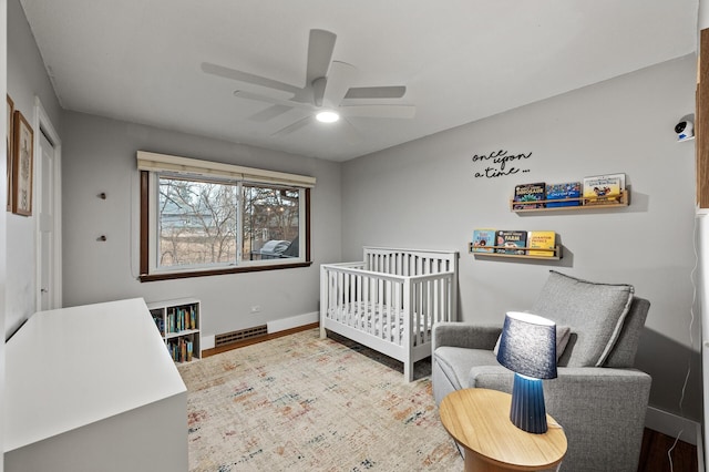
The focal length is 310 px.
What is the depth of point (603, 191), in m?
2.119
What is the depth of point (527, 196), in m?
2.500
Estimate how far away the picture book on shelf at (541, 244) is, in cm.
239.8
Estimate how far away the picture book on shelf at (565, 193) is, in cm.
232.0
